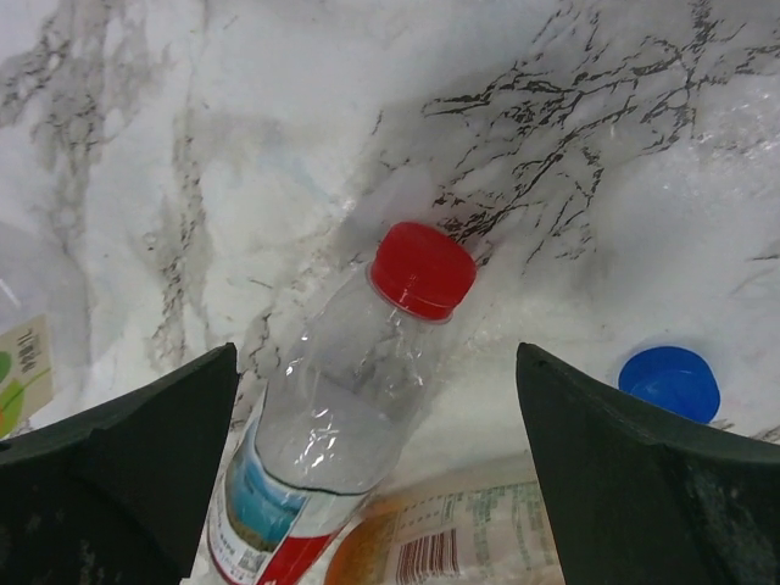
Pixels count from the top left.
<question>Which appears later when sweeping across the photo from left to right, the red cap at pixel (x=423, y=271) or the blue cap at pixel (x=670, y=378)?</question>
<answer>the blue cap</answer>
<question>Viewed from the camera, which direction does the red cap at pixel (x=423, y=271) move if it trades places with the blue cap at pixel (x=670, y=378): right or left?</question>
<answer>right</answer>
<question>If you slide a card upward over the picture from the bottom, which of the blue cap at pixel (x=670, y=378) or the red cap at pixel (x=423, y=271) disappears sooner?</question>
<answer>the blue cap</answer>
